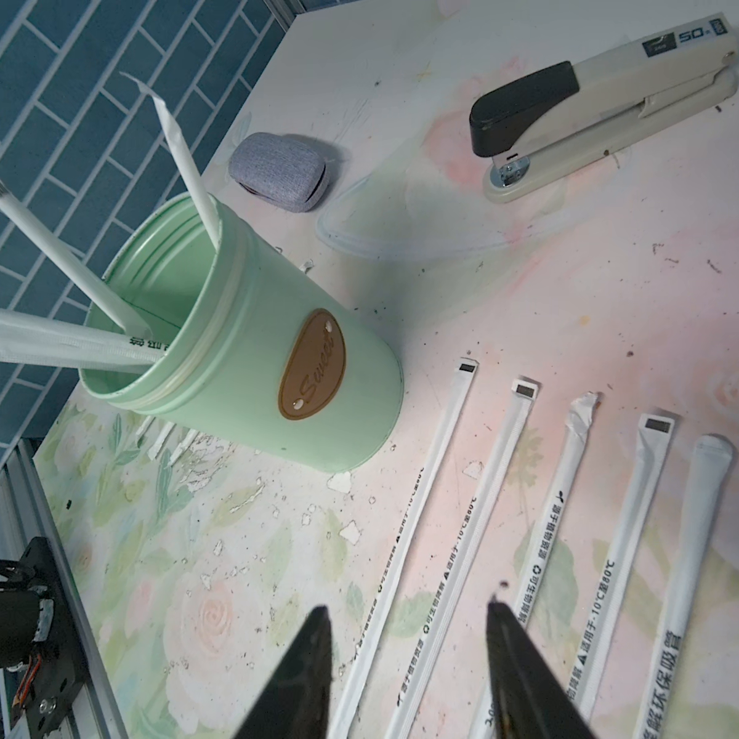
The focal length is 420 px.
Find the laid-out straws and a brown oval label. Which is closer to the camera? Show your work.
Laid-out straws: pixel (699, 512), depth: about 19.2 cm
Brown oval label: pixel (311, 364), depth: about 21.9 cm
Depths: 19.2 < 21.9
Closer to the camera: laid-out straws
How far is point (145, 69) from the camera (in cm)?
56.6
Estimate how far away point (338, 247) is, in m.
0.39
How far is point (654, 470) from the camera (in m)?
0.21
